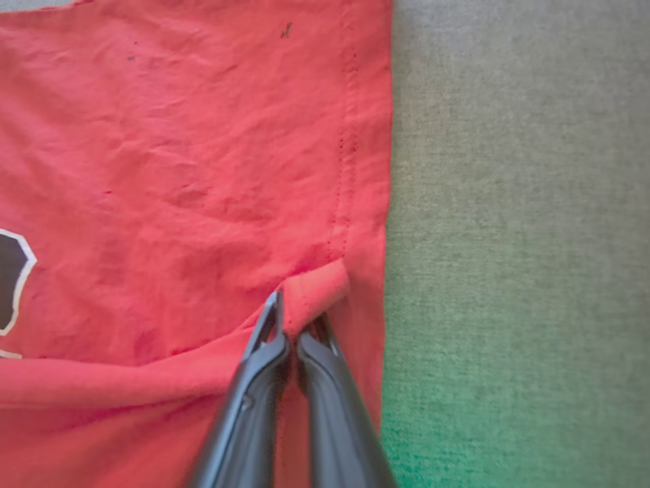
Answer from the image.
### Give me the range from the camera to the red jersey located at [158, 135]. (in centimeters)
Depth: 13.5cm.

### What's the depth of point [467, 175] in this frame (centimeters)?
Approximately 12.3cm.

### quick q: point [57, 423] under 6.6cm from the cam? (Y/N)
N

